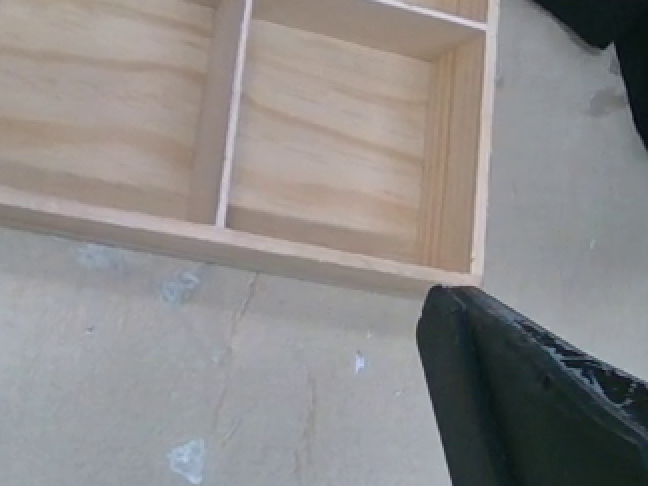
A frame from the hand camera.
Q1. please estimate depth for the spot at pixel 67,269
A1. 0.340 metres.

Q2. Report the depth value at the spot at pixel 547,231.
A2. 0.432 metres.

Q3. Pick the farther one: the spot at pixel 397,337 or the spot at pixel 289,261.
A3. The spot at pixel 397,337.

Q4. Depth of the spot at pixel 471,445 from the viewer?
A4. 0.141 metres.

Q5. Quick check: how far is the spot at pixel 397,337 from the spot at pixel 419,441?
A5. 0.046 metres.

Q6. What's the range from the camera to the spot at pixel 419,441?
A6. 0.393 metres.

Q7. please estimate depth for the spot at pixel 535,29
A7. 0.444 metres.

